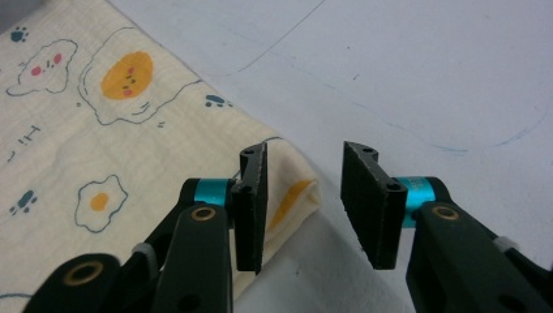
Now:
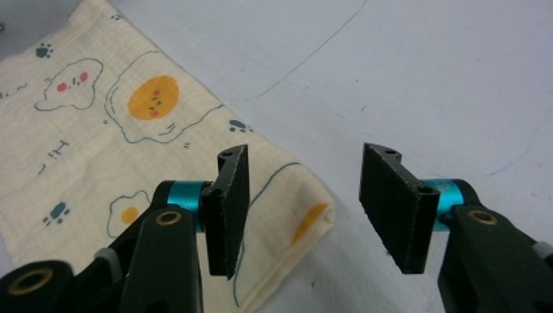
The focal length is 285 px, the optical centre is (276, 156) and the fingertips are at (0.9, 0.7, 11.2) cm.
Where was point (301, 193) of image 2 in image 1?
[282, 169]
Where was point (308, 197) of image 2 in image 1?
[289, 174]
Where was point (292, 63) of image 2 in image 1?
[278, 33]
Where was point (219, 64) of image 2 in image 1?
[198, 37]
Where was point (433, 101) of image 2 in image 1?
[435, 65]
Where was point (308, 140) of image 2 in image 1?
[292, 112]
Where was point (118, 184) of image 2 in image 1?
[88, 169]
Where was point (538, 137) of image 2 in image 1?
out of view
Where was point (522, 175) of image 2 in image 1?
[539, 143]
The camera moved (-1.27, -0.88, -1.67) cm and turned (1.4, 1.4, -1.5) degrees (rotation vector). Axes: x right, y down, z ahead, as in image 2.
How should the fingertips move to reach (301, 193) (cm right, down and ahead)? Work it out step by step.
Match in image 1: (282, 169)
Lens distortion: small
With the camera's turn undone = (282, 169) rotated by (-1.4, -1.4, 1.5) degrees = (275, 176)
Parallax in x = 275 − 301 = -26 px
Pixels from centre = 275 − 276 = -1 px
Depth = (focal length × move right − pixels from centre × move ahead) / parallax = (285 × (-1.27) − (-1) × (-1.67)) / (-26) = (-361.95 − 1.67) / (-26) = -363.62 / (-26) = 14.0 cm
Right of the camera = (x − centre x) × depth / focal length = (301 − 276) × 14.0 / 285 = 1.2 cm
Down from the camera = (y − centre y) × depth / focal length = (193 − 156) × 14.0 / 285 = 1.8 cm
From the fingertips = (right, down, depth) − fingertips = (1.2, 1.8, 14.0) − (0.9, 0.7, 11.2) = (0.3, 1.1, 2.8) cm
Between the fingers? no
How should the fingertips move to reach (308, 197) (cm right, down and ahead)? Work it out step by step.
Match in image 1: (289, 174)
Lens distortion: small
With the camera's turn undone = (289, 174) rotated by (-1.4, -1.4, 1.5) degrees = (281, 181)
Parallax in x = 281 − 308 = -27 px
Pixels from centre = 281 − 276 = 5 px
Depth = (focal length × move right − pixels from centre × move ahead) / parallax = (285 × (-1.27) − 5 × (-1.67)) / (-27) = (-361.95 − (-8.35)) / (-27) = -353.6 / (-27) = 13.1 cm
Right of the camera = (x − centre x) × depth / focal length = (308 − 276) × 13.1 / 285 = 1.5 cm
Down from the camera = (y − centre y) × depth / focal length = (197 − 156) × 13.1 / 285 = 1.9 cm
From the fingertips = (right, down, depth) − fingertips = (1.5, 1.9, 13.1) − (0.9, 0.7, 11.2) = (0.6, 1.2, 1.9) cm
Between the fingers? maybe
